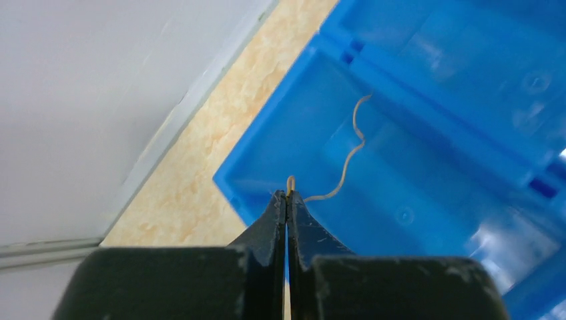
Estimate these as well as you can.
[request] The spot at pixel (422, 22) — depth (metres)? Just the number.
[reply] 0.273
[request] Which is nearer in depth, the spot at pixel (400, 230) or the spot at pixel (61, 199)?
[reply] spot at pixel (400, 230)
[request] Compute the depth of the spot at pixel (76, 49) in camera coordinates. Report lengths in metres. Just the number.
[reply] 0.331
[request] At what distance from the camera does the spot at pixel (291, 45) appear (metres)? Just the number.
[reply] 0.370
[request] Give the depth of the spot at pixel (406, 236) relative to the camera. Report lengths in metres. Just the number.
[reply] 0.266
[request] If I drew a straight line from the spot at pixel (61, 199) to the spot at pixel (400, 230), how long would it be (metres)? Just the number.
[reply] 0.516
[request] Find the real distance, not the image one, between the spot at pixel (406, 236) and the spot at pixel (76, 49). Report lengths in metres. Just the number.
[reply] 0.413
